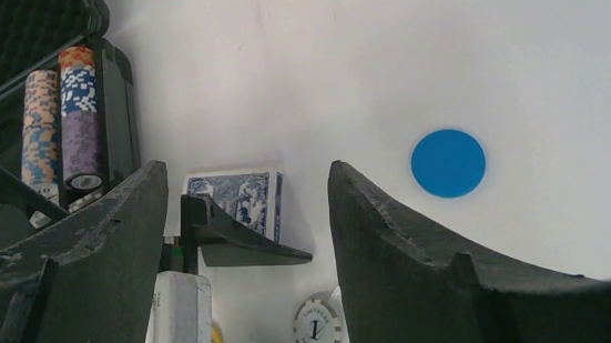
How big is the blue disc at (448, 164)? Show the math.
Real span ≈ 4.9 cm
Endpoints: (448, 129), (448, 197)
Apparent span = 197 - 129 = 68 px
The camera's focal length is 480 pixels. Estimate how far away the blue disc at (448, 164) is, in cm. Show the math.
Depth = focal length × real span / apparent span = 480 × 4.9 / 68 = 34.6 cm
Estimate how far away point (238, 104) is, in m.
0.46
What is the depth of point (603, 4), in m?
0.34
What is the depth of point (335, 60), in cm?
42.6
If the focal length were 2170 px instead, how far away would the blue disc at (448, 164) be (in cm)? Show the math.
Depth = focal length × real span / apparent span = 2170 × 4.9 / 68 = 156.4 cm
